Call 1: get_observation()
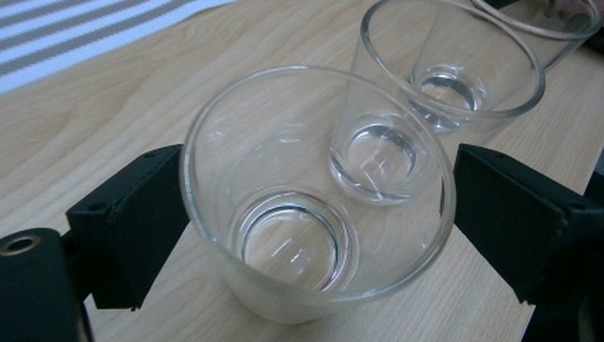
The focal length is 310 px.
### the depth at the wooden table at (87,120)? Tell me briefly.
I'd say 18.1 centimetres.

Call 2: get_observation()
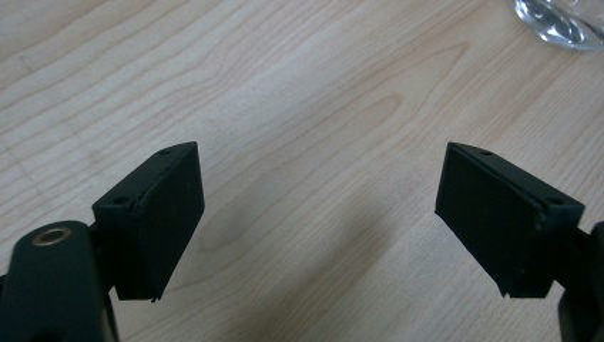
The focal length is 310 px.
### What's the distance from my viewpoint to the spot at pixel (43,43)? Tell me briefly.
Depth: 13.1 centimetres.

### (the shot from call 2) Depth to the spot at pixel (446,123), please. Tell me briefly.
Somewhere near 14.5 centimetres.

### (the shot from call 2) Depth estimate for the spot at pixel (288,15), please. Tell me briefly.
Close to 15.0 centimetres.

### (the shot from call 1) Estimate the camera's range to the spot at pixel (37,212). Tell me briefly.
Approximately 15.0 centimetres.

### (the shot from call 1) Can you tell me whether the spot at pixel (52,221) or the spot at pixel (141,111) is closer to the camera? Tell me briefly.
Looks like the spot at pixel (52,221).

